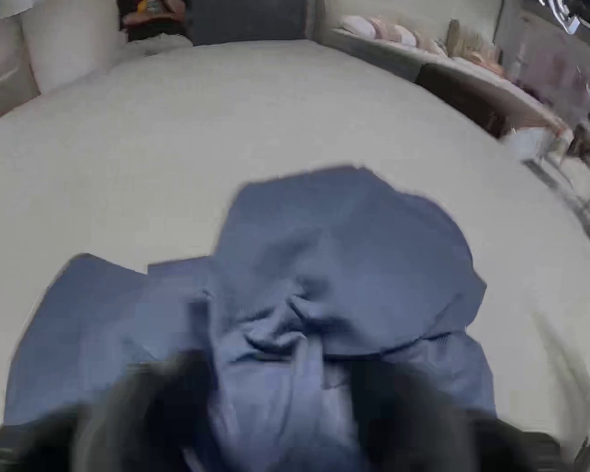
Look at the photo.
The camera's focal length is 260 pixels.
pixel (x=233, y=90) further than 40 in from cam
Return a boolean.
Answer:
false
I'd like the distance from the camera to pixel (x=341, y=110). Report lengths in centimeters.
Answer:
~40.0 cm
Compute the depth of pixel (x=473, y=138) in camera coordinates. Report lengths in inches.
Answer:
~17.5 in
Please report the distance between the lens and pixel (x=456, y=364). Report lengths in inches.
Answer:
~5.4 in
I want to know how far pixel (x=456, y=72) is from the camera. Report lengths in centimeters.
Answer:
~130.8 cm
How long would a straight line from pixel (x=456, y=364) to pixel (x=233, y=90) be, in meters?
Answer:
~0.524 m
